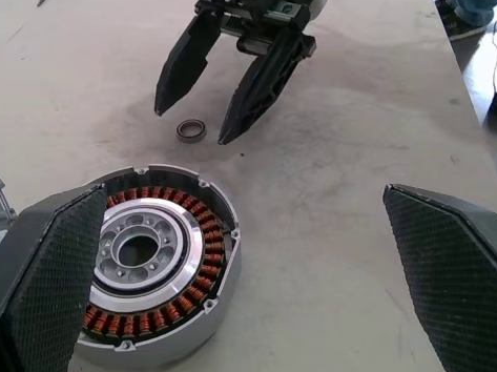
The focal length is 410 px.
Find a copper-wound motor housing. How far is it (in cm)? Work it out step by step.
Pixel: (167, 269)
Edge pixels: (151, 365), (176, 167)
Span in the image = √((176 - 151)² + (365 - 167)²) = 200 px
True span ≈ 9.2 cm
Distance from the camera = focal length × true span / span in the image = 410 × 9.2 / 200 = 18.9 cm
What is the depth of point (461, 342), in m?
0.073
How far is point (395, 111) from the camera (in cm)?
27.6
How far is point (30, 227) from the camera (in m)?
0.073
